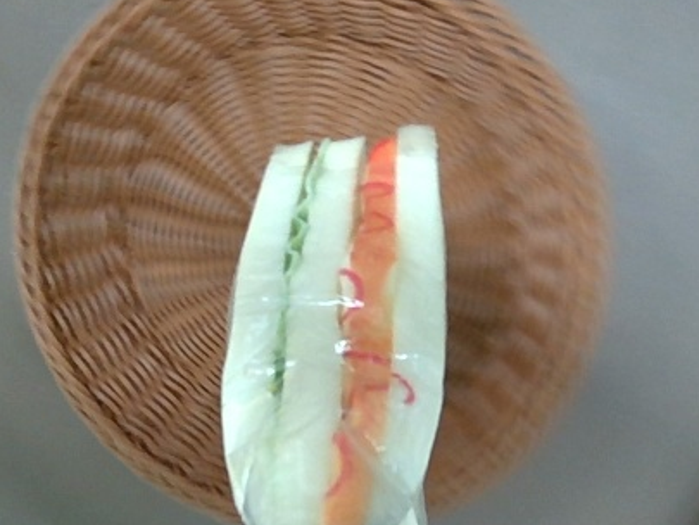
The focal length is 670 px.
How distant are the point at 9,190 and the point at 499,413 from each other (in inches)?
12.25

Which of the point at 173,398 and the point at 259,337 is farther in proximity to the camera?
the point at 173,398

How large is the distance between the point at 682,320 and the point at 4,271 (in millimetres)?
395

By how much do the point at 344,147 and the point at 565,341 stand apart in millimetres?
180

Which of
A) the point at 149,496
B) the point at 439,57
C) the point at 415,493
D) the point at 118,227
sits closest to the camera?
the point at 415,493

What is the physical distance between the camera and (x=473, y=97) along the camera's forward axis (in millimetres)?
330

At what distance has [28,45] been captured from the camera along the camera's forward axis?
39.2cm

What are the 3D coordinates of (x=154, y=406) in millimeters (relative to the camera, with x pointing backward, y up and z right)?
(-375, -81, -109)

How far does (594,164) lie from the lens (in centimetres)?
29.0

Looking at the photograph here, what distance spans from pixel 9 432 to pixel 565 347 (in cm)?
35.0

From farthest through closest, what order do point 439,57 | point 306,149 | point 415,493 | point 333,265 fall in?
point 439,57, point 306,149, point 333,265, point 415,493

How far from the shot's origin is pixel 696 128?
1.096 ft

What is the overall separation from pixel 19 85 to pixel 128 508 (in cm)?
26.5

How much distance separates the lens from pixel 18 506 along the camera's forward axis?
440mm

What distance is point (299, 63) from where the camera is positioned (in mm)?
353

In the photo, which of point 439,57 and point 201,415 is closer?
point 439,57

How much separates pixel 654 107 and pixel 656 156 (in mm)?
24

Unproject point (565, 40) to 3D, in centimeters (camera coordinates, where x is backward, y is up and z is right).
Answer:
(-34.0, 11.3, 11.0)

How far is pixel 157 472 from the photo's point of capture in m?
0.354

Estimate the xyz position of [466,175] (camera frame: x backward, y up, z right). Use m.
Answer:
(-0.344, 0.045, 0.060)

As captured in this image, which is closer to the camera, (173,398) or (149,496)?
(173,398)

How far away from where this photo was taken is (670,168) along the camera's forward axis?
1.112 feet

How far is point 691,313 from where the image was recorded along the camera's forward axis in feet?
1.139
